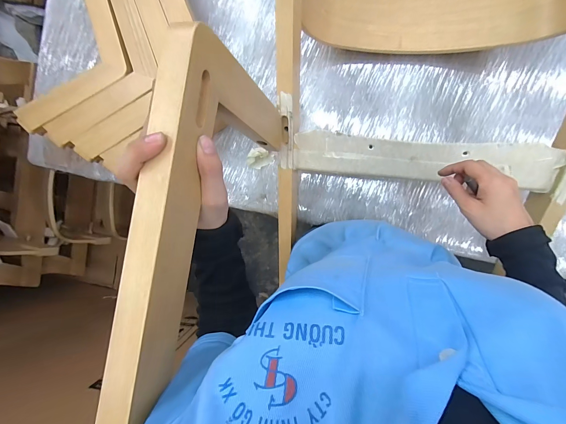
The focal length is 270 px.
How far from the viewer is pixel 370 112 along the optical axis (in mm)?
605

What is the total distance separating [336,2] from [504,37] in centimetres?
32.1

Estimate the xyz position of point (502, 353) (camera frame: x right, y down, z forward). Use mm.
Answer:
(127, 81, 156)

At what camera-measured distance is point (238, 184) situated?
669 millimetres

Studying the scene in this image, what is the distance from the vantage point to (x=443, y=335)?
0.544ft

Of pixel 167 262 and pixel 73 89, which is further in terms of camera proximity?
pixel 73 89

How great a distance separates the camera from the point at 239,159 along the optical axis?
2.169 ft

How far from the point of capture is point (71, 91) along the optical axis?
2.276 ft

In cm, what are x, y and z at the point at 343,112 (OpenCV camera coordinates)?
(14.1, -23.0, 61.4)

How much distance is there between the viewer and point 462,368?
0.485 ft

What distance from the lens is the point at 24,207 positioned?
113.6 centimetres

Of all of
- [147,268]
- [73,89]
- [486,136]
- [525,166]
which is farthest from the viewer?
[73,89]

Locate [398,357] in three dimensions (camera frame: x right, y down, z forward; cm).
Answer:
(6.7, 8.4, 15.7)

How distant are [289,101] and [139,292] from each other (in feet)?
1.302

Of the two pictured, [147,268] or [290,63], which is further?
[290,63]

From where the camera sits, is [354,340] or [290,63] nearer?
[354,340]

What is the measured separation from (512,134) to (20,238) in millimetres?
1686

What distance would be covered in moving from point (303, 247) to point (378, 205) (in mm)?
227

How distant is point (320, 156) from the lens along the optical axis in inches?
20.85

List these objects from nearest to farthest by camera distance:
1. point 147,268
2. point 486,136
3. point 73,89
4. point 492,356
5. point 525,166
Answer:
point 492,356 → point 147,268 → point 525,166 → point 486,136 → point 73,89

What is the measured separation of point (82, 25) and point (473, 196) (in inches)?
40.56

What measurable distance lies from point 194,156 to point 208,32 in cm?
10.2

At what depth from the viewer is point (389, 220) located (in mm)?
617
